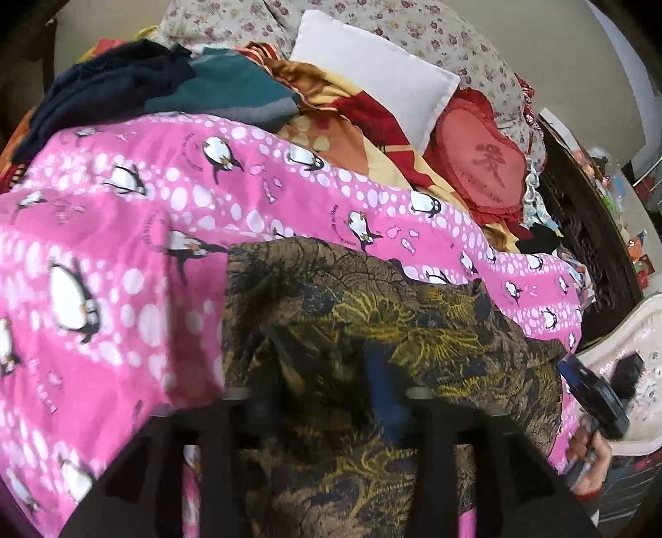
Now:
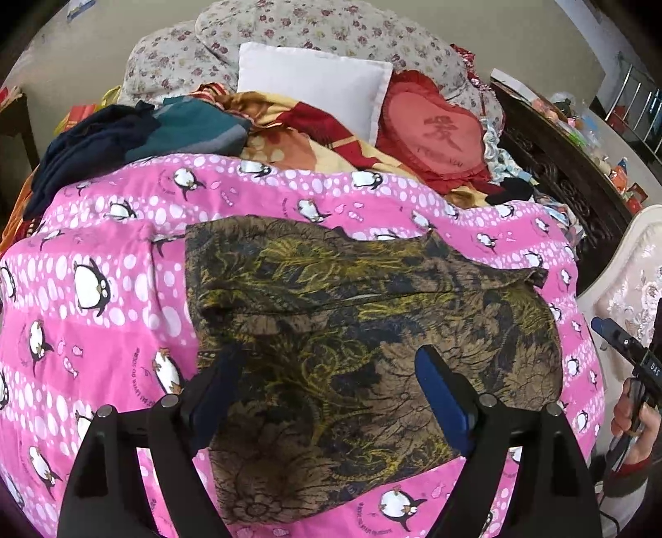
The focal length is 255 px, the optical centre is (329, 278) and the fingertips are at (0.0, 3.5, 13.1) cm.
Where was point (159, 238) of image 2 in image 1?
[179, 244]
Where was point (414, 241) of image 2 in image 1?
[463, 290]
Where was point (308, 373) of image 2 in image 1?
[367, 458]
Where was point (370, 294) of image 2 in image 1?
[446, 376]
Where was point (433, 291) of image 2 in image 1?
[495, 373]
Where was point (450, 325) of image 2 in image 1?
[497, 404]
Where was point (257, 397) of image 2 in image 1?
[309, 487]
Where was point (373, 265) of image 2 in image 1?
[455, 342]
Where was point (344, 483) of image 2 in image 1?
out of view
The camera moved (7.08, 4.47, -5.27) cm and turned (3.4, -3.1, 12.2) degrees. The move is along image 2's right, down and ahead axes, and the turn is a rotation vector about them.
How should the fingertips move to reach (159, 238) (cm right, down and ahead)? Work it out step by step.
In image 1: (179, 244)
Lens distortion: too large to triangulate
Depth by eye: about 19.8 cm
Right of the camera: about -15.9 cm
Down from the camera: about -3.7 cm
From the fingertips = (right, down, depth) - fingertips = (-15.9, -3.7, 19.8) - (0.0, 3.5, 13.1) = (-15.9, -7.2, 6.7) cm
Between the fingers? no
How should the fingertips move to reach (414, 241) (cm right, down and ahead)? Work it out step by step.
In image 1: (463, 290)
Lens distortion: too large to triangulate
Depth by eye: about 33.4 cm
Right of the camera: about 11.8 cm
Down from the camera: about -5.1 cm
From the fingertips = (right, down, depth) - fingertips = (11.8, -5.1, 33.4) - (0.0, 3.5, 13.1) = (11.8, -8.6, 20.3) cm
Between the fingers? no
